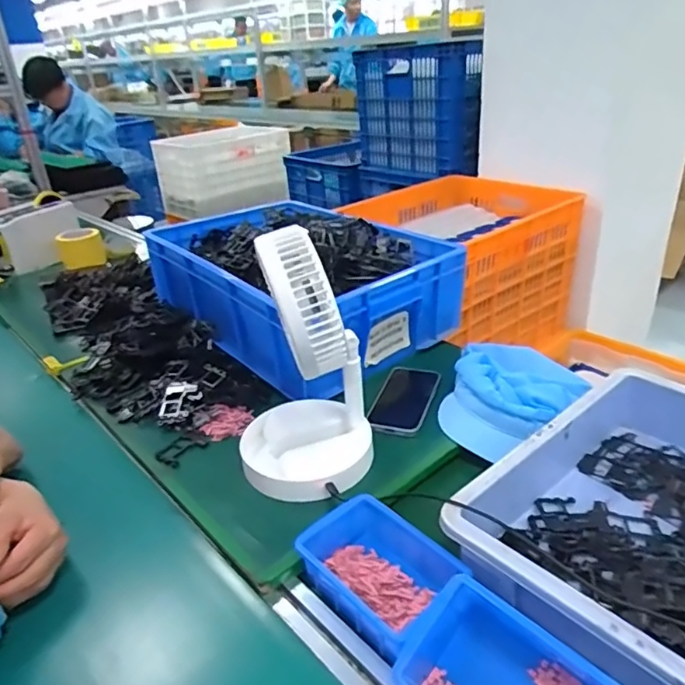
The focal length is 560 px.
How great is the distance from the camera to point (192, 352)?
35.95 inches

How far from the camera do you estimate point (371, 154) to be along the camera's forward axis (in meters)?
1.913

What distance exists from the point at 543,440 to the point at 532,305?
0.940m

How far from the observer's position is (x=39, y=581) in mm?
536

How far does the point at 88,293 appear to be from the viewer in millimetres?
1124

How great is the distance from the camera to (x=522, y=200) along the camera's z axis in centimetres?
160.8

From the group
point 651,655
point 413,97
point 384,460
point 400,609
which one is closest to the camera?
point 651,655

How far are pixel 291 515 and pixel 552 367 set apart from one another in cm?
43.1

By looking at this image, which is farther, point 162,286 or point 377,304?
point 162,286

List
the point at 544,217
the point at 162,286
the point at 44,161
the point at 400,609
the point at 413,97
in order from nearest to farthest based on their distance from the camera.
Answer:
the point at 400,609
the point at 162,286
the point at 544,217
the point at 413,97
the point at 44,161

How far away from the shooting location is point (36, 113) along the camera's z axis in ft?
8.068

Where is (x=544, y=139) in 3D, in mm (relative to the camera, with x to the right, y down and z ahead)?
(564, -568, 1574)

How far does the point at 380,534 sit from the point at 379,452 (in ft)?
0.433

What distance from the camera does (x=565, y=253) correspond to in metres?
1.469

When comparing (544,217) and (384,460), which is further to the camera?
(544,217)

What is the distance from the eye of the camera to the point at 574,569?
526 millimetres

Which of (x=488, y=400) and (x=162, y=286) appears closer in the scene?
(x=488, y=400)

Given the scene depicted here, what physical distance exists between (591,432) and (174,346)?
0.636 meters

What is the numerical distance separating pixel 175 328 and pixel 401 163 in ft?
3.812

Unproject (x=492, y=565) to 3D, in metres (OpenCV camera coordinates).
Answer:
(0.129, 0.191, 0.484)

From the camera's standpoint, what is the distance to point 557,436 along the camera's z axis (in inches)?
24.23

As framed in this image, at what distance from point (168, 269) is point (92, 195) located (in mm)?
1479

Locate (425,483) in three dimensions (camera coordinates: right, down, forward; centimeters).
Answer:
(10.1, 17.3, 69.0)
